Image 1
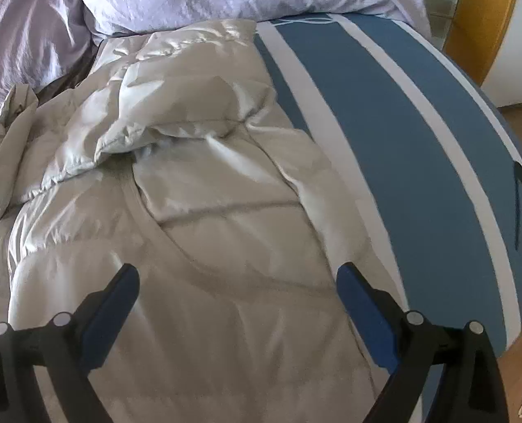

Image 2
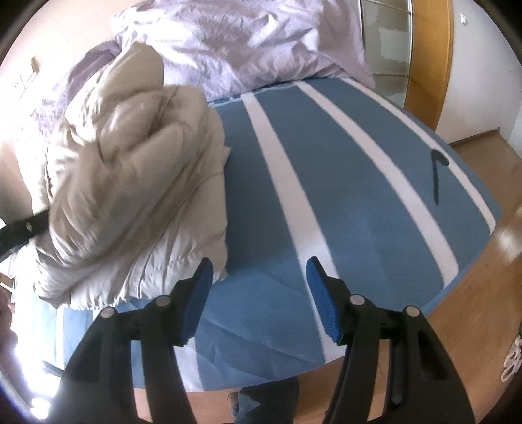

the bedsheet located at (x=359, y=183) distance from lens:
210 mm
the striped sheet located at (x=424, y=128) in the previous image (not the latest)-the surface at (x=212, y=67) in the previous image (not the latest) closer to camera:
The surface at (x=212, y=67) in the previous image (not the latest)
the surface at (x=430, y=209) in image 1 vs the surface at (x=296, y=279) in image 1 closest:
The surface at (x=296, y=279) in image 1
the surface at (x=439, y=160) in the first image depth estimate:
183 mm
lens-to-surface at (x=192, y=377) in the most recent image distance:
122 mm
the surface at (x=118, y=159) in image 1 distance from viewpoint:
175 mm
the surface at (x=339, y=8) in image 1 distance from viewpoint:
293 mm
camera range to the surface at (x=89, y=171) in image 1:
161 mm
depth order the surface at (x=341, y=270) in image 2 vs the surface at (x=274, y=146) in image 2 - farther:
The surface at (x=274, y=146) in image 2
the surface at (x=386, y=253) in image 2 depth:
159 mm
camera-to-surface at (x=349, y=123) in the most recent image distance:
277 mm
